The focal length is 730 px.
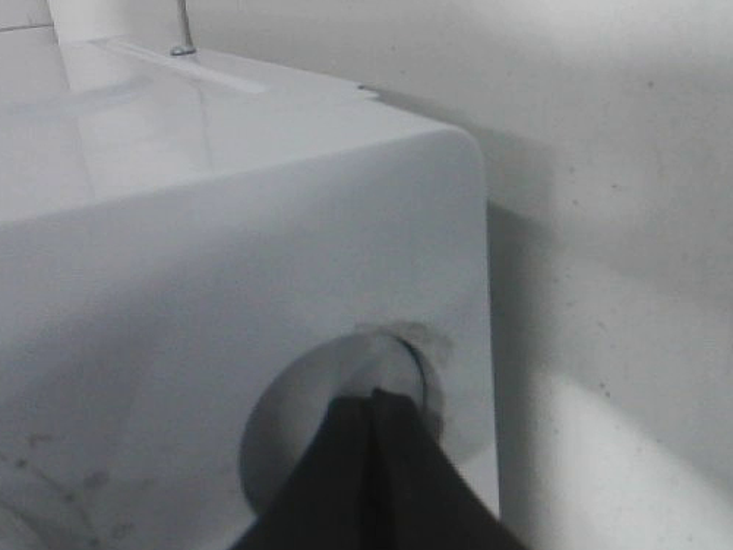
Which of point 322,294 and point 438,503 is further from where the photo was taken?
point 322,294

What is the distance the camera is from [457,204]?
0.380 feet

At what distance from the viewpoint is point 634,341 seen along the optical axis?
0.398ft

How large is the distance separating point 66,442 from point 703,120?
95 millimetres

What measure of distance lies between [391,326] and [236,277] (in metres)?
0.03

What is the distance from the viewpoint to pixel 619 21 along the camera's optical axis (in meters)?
0.11

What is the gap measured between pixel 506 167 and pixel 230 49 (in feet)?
0.58

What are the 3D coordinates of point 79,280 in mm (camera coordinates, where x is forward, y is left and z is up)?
(93, 36, -1)

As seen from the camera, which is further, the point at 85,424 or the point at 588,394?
the point at 588,394

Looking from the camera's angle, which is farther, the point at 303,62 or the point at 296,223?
the point at 303,62

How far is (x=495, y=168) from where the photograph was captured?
0.14 meters

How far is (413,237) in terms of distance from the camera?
114mm

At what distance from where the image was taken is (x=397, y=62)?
6.74 inches

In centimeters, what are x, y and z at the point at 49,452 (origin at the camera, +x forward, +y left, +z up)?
(9.7, 4.2, -2.3)

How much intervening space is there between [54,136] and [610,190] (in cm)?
10.0

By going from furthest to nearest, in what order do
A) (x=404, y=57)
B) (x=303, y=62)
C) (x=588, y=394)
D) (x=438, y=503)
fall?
1. (x=303, y=62)
2. (x=404, y=57)
3. (x=588, y=394)
4. (x=438, y=503)

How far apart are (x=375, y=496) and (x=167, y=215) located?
46mm

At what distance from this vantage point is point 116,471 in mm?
102

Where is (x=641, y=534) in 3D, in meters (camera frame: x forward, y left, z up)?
(0.133, -0.049, -0.046)

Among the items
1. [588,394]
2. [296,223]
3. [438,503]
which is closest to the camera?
[438,503]

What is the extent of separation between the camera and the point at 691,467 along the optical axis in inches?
4.61

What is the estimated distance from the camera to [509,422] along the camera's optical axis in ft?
0.54

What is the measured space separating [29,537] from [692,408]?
96mm
